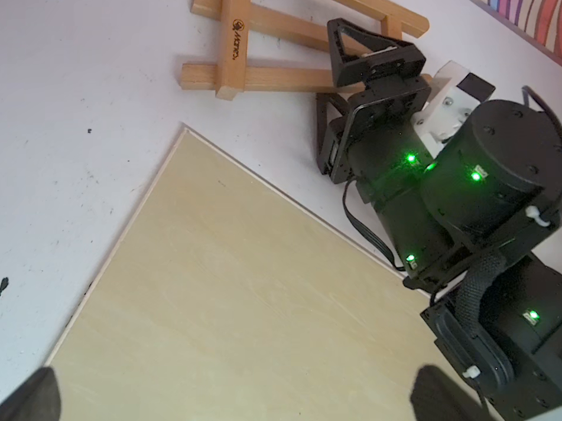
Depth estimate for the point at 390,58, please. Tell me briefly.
Somewhere near 30.3 centimeters.
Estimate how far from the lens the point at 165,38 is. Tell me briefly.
Roughly 35.1 centimeters.
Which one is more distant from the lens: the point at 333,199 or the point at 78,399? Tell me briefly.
Looks like the point at 333,199.
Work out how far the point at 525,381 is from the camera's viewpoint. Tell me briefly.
About 25.8 centimeters from the camera.
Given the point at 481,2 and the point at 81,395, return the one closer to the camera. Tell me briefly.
Pretty sure it's the point at 81,395.
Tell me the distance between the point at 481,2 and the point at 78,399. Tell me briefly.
It comes to 67.0 centimeters.
